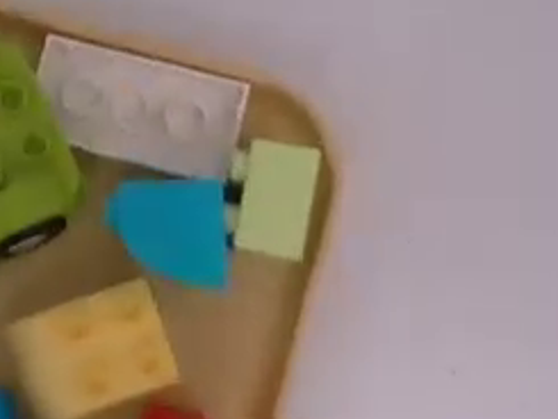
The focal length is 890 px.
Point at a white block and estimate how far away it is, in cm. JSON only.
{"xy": [169, 117], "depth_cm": 27.4}
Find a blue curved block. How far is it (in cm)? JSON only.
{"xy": [169, 224], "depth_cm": 25.2}
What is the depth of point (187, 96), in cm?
27.5
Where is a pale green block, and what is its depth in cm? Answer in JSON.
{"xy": [274, 219], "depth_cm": 25.3}
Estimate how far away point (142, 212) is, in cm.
25.2
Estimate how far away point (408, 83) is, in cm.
29.0
